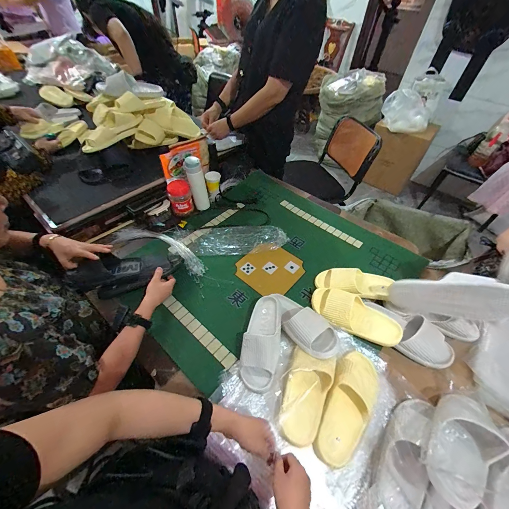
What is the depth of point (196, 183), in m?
1.00
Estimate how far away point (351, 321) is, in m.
0.70
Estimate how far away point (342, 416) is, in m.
0.55
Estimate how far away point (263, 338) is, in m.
0.65
